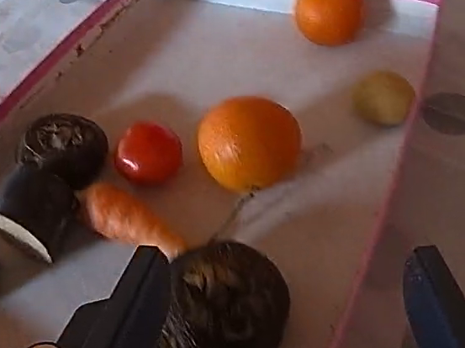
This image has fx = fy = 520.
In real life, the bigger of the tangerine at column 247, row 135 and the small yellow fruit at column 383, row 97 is the tangerine.
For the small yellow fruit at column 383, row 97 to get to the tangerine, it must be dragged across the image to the left.
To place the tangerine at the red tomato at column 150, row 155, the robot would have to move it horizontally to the left in the image.
